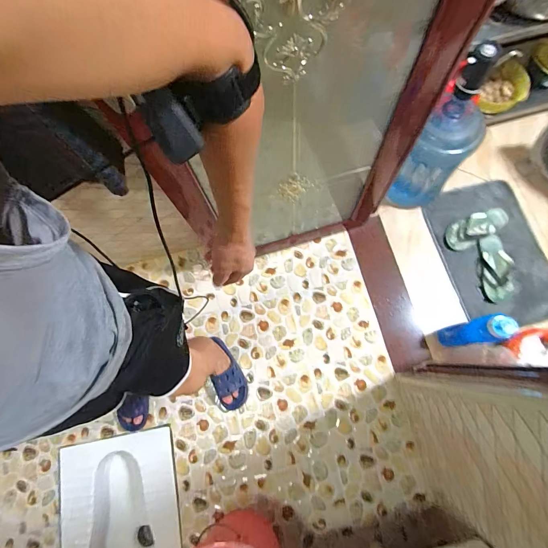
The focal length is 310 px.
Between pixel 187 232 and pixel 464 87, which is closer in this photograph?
pixel 464 87

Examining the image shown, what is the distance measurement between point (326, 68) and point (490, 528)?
170.6 cm

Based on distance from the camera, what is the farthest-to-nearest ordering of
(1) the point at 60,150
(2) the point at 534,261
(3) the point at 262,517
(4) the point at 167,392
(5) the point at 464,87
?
(2) the point at 534,261 > (3) the point at 262,517 > (5) the point at 464,87 > (4) the point at 167,392 > (1) the point at 60,150

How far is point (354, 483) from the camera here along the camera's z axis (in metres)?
1.093

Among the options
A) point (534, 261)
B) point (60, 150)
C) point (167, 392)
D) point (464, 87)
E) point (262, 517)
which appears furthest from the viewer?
point (534, 261)

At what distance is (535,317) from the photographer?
1.163m

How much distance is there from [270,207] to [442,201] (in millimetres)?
729

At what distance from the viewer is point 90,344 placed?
41.1 cm

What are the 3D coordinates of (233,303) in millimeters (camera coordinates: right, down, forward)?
(-164, 120, 1262)

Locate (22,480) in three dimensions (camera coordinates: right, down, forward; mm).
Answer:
(-899, 739, 1122)

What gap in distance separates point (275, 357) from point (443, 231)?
858 millimetres

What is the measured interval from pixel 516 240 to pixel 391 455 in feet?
3.172

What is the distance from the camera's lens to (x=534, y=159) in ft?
4.442

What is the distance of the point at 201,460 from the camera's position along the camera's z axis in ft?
3.673

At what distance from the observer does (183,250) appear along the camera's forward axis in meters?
1.322

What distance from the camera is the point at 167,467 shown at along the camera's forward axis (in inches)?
46.41

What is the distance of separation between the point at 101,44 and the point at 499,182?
1.541m

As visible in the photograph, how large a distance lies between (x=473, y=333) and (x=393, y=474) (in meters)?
0.563

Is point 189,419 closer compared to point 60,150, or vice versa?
point 60,150

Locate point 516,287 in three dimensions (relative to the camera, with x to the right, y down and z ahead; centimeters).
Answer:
(92.1, 5.3, 119.3)

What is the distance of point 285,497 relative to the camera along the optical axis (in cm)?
108.0

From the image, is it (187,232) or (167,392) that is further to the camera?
(187,232)

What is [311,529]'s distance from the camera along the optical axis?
1.053m
